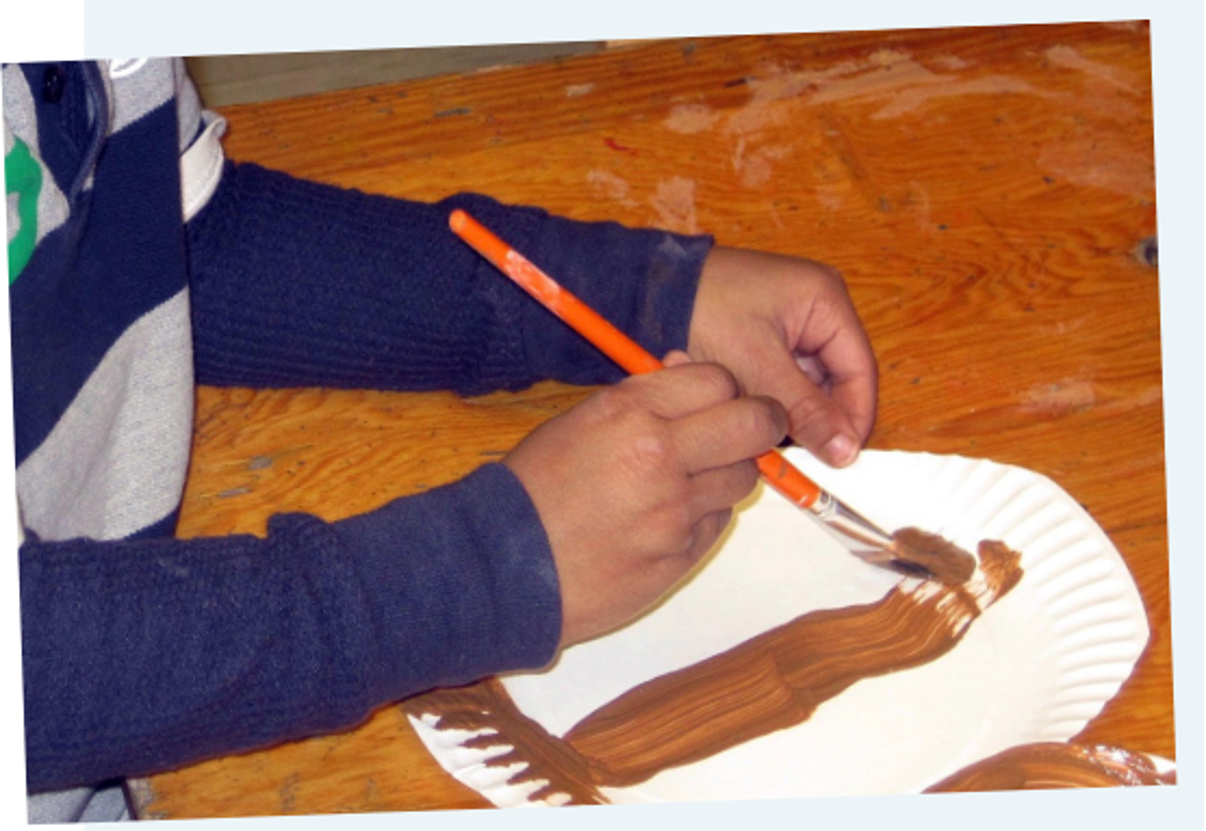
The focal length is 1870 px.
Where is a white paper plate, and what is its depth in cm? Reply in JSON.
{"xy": [894, 710], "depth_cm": 52.2}
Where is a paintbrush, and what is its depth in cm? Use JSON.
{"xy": [771, 463], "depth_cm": 53.4}
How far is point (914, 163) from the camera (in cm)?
61.6
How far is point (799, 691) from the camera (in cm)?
52.6
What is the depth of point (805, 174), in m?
0.61
